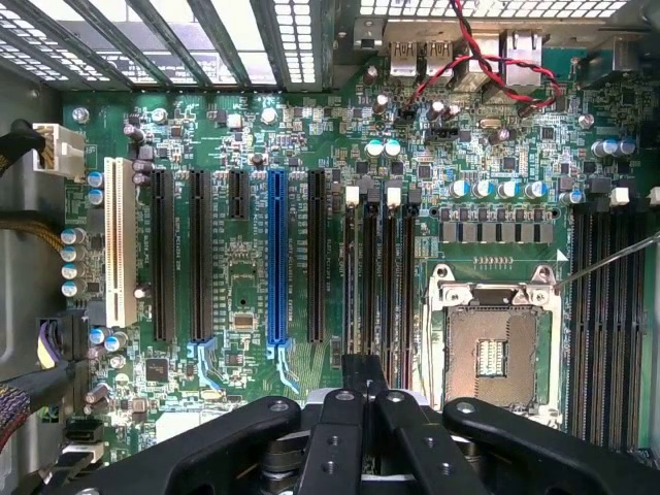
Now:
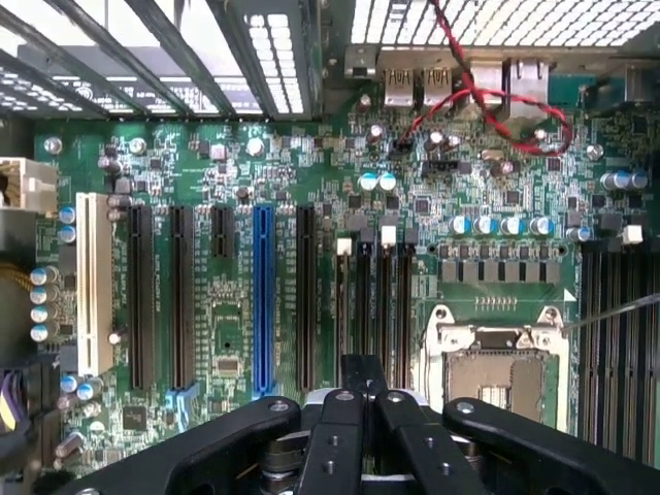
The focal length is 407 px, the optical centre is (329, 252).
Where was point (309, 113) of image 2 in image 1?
[320, 84]
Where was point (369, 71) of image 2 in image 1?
[376, 43]
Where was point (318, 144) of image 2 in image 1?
[327, 114]
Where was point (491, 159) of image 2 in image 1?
[489, 128]
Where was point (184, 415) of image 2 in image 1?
[204, 364]
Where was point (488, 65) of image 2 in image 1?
[486, 37]
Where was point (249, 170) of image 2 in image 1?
[263, 138]
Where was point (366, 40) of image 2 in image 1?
[374, 12]
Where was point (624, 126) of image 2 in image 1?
[614, 97]
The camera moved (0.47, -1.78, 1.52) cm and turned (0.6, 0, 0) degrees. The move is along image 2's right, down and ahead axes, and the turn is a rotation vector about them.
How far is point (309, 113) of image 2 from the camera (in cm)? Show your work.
Same point in image 1: (320, 84)
Lens distortion: small
Corrected for the turn = (320, 84) rotated by (-0.6, 0, 0) degrees = (320, 89)
Parallax in y = 89 - 113 = -24 px
Pixels from centre = 89 - 252 = -163 px
Depth = (focal length × move down - pixels from centre × move ahead) / parallax = (407 × (-1.78) - (-163) × 1.52) / (-24) = (-724.46 - (-247.76)) / (-24) = -476.7 / (-24) = 19.9 cm
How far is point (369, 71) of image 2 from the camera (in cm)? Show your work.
Same point in image 1: (376, 43)
Lens distortion: small
Corrected for the turn = (376, 43) rotated by (-0.6, 0, 0) degrees = (376, 48)
Parallax in y = 48 - 71 = -23 px
Pixels from centre = 48 - 252 = -204 px
Depth = (focal length × move down - pixels from centre × move ahead) / parallax = (407 × (-1.78) - (-204) × 1.52) / (-23) = (-724.46 - (-310.08)) / (-23) = -414.38 / (-23) = 18.0 cm
